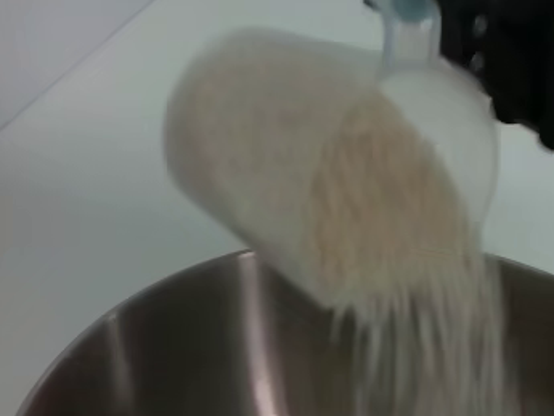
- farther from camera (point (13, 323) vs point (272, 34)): point (272, 34)
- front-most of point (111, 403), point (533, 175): point (111, 403)
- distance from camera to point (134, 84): 65 centimetres
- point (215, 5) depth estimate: 76 centimetres
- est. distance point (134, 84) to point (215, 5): 14 centimetres
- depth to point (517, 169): 57 centimetres
